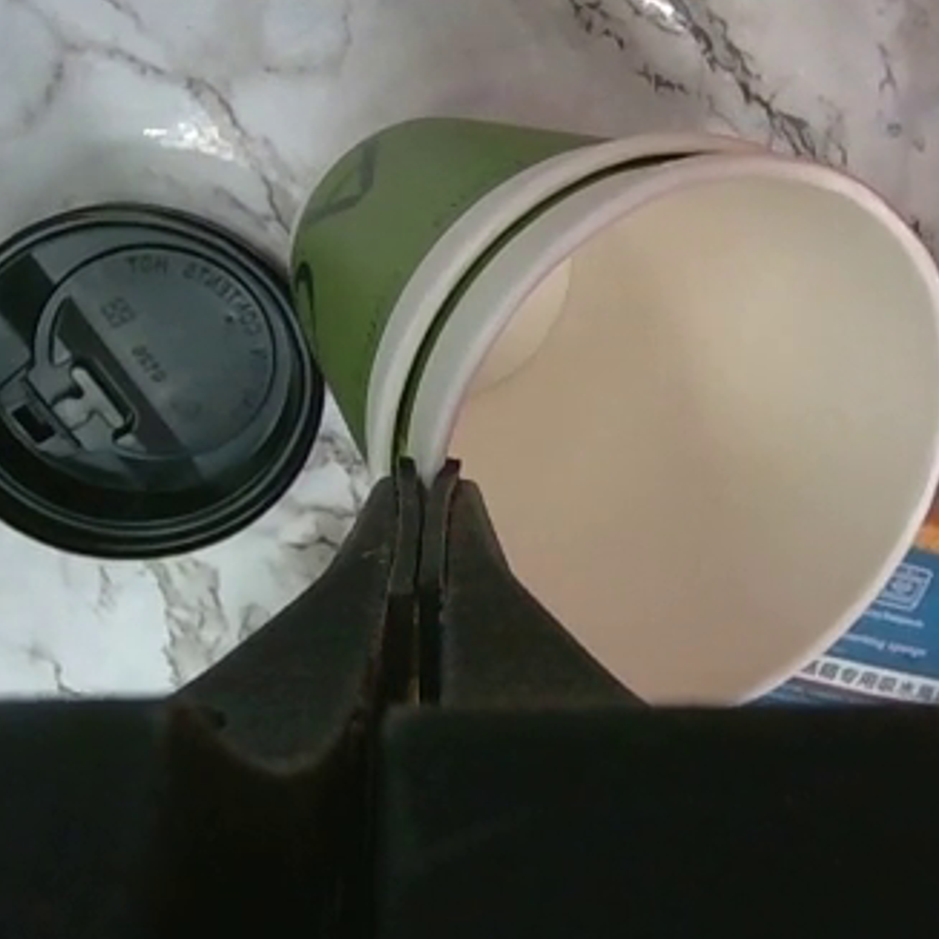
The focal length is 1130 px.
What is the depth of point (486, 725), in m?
0.03
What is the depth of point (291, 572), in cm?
32.7
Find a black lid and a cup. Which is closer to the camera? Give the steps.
Black lid: at (122, 391), depth ≈ 28.3 cm
Cup: at (679, 340), depth ≈ 21.4 cm
Comparison: 21.4 < 28.3
Closer to the camera: cup
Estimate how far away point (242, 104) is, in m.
0.27
